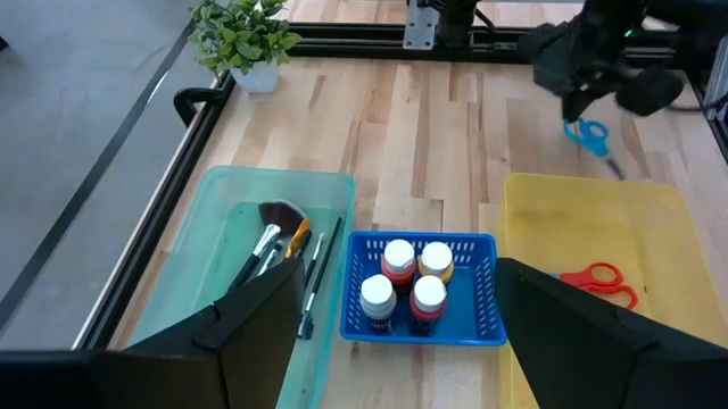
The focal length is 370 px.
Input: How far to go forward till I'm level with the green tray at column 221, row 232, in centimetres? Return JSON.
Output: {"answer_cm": 34.1}
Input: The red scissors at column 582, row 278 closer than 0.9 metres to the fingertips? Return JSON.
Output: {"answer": true}
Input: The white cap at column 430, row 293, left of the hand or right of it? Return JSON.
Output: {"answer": "right"}
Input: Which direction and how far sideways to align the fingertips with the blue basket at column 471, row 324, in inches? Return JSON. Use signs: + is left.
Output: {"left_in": -4.0}
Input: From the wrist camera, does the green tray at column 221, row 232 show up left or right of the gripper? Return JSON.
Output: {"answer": "left"}
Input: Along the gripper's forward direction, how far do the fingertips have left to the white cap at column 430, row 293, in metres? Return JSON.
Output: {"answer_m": 0.173}
